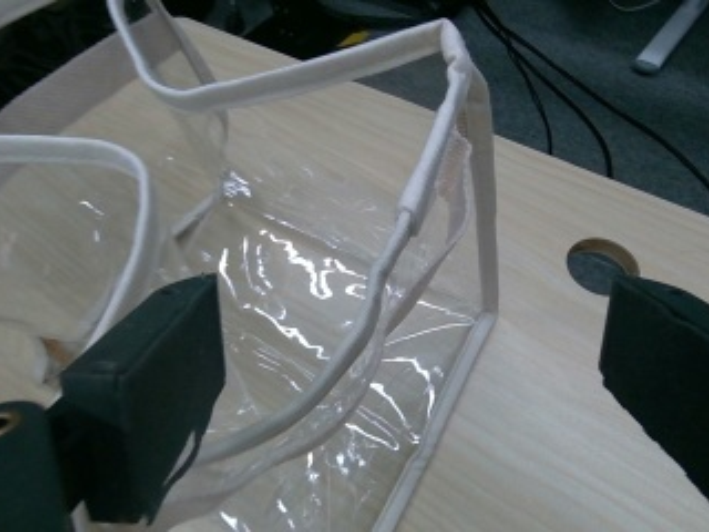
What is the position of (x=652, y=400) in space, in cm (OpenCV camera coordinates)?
(5.2, 2.4, 8.2)

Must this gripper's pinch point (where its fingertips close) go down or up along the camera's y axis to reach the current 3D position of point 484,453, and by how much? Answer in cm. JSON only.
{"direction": "down", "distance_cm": 10.2}

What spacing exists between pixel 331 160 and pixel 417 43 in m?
0.275

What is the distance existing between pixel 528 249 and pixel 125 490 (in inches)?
13.06

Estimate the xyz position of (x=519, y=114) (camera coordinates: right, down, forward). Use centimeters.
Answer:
(47.0, -43.2, 135.1)

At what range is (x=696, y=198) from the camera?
1.133m

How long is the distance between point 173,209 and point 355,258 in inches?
6.39

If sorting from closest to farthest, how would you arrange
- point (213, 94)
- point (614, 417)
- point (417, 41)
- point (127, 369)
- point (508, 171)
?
point (127, 369)
point (417, 41)
point (213, 94)
point (614, 417)
point (508, 171)

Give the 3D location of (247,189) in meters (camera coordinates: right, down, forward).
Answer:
(-0.090, -0.065, 0.410)

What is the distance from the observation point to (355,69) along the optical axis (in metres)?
0.155

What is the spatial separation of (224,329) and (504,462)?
0.200m

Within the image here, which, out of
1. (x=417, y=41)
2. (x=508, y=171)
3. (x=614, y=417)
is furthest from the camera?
(x=508, y=171)

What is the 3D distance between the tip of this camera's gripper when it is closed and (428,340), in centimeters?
21.4

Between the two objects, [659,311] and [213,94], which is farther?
[213,94]

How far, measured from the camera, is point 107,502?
0.065 m

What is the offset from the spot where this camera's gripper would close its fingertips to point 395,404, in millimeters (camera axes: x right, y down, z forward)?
(13, 79, 185)

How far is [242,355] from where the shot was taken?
0.325 m

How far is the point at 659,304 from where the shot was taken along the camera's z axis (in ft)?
0.265

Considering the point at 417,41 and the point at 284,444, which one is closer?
the point at 417,41

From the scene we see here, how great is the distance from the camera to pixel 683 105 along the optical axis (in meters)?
1.302

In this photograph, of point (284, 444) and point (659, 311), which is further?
point (284, 444)

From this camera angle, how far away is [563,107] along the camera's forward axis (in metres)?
1.350

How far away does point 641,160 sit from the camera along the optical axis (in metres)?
1.211

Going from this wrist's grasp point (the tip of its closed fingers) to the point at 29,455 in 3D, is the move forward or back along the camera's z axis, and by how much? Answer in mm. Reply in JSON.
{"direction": "back", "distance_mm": 59}

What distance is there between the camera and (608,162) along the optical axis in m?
1.215

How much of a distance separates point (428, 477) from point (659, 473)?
129 millimetres

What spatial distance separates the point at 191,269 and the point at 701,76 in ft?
5.278
